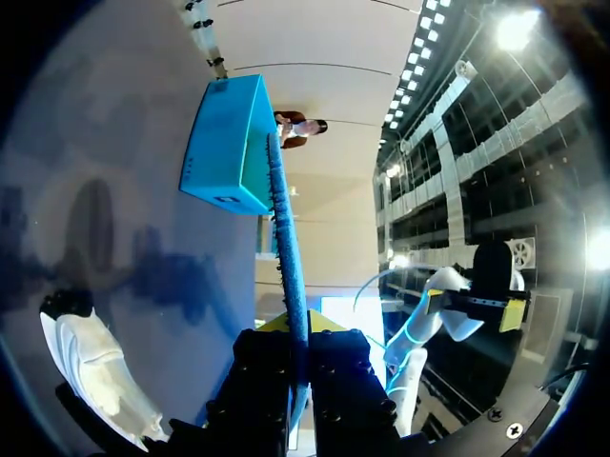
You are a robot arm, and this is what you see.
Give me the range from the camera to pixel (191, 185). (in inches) approx. 13.8 in
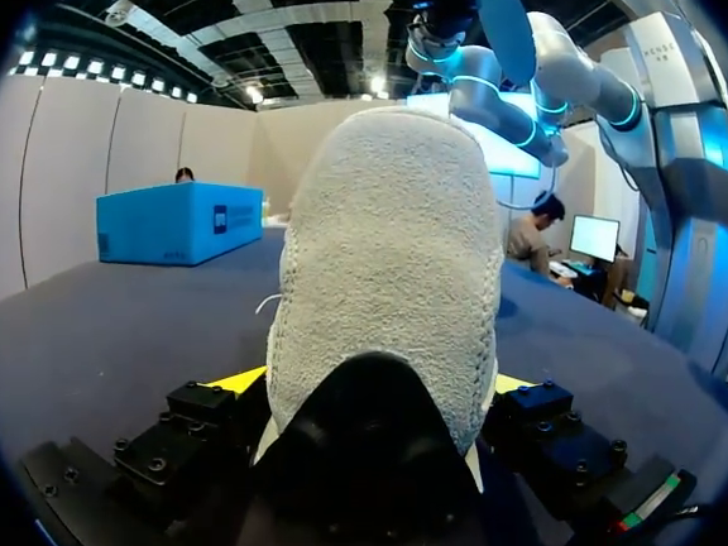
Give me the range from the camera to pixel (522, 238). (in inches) approx. 60.7 in
